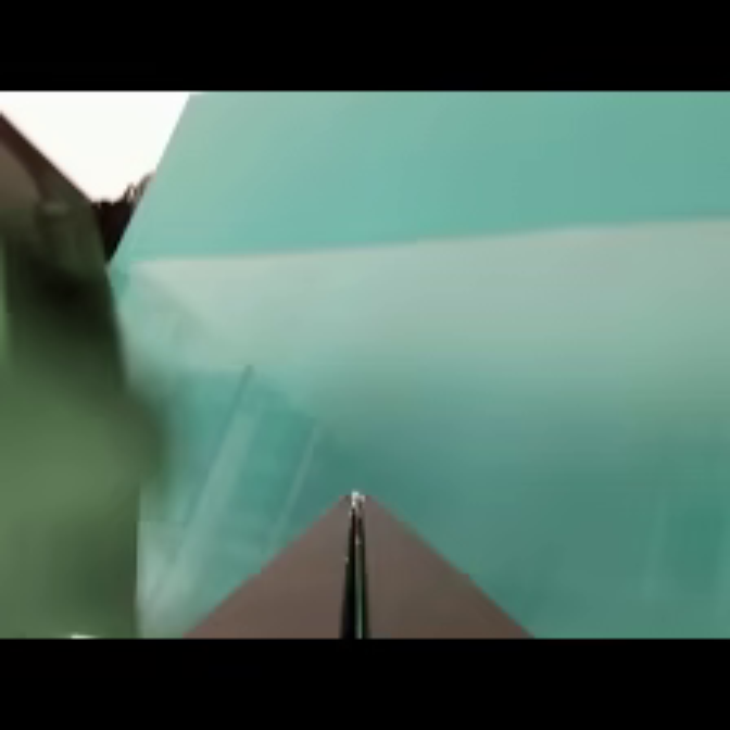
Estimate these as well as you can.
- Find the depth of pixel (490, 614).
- 113 millimetres.
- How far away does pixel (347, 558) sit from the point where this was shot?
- 134 millimetres.
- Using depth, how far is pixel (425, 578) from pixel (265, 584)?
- 27 millimetres.
